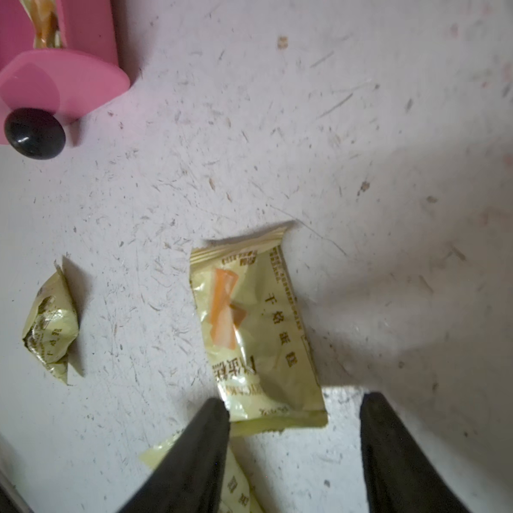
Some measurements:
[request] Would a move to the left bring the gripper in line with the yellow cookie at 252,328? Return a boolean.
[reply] true
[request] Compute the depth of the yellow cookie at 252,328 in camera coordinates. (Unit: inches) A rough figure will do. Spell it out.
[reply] four inches
